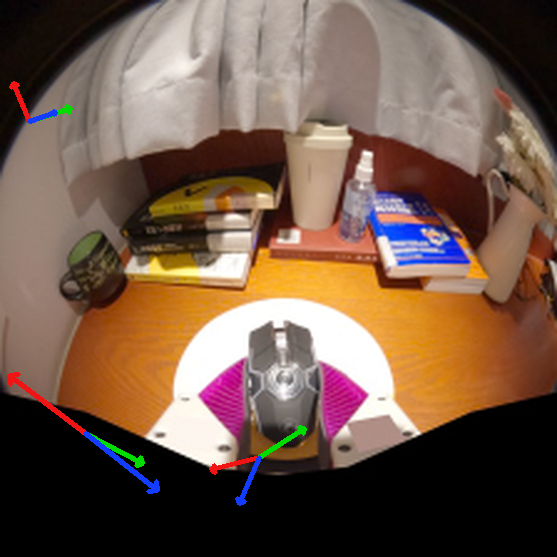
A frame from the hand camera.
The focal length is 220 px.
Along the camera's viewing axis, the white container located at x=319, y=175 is 26.0 cm out.
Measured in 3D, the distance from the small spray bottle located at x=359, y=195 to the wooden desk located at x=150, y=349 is 33.2 cm.
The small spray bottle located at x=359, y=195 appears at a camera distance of 25.6 cm.
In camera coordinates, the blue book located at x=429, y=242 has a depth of 26.4 cm.
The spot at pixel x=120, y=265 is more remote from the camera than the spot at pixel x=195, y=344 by 5.1 cm.
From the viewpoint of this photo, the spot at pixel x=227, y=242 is 28.4 cm away.
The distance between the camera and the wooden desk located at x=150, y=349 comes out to 22.7 cm.
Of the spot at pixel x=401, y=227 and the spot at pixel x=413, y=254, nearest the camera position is the spot at pixel x=413, y=254.
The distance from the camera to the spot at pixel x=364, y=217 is 27.9 cm.
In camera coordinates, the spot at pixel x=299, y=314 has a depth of 25.6 cm.
